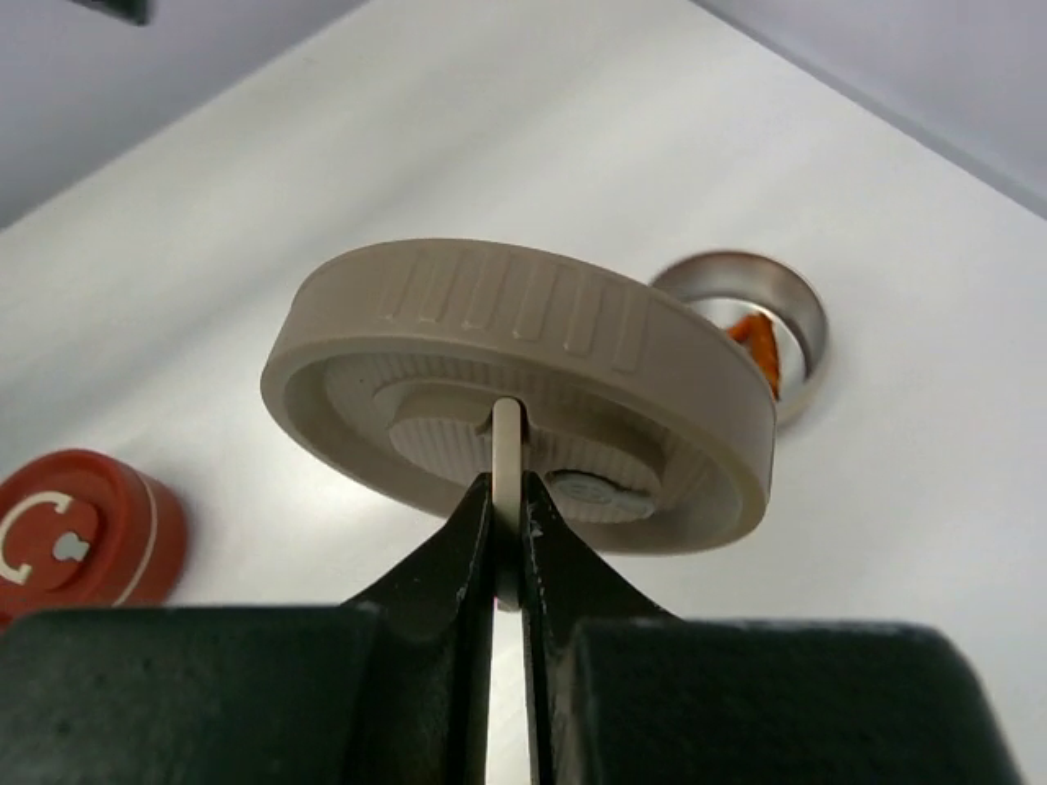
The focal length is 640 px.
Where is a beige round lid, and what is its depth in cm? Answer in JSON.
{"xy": [404, 336], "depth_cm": 10.3}
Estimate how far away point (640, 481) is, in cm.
14.7
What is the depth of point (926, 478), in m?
0.36
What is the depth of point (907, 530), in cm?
34.6
